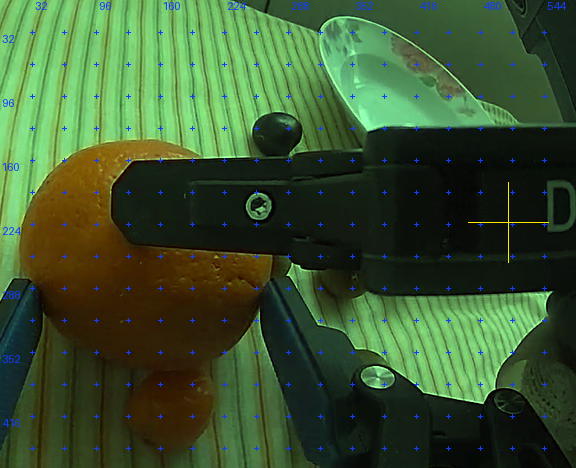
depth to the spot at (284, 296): 0.114 m.
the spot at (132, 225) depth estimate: 0.097 m.
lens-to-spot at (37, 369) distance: 0.122 m.
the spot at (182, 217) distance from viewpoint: 0.091 m.
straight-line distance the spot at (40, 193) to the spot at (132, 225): 0.038 m.
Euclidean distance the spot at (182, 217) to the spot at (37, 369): 0.076 m.
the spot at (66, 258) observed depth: 0.105 m.
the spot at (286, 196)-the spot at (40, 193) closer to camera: The spot at (286, 196).
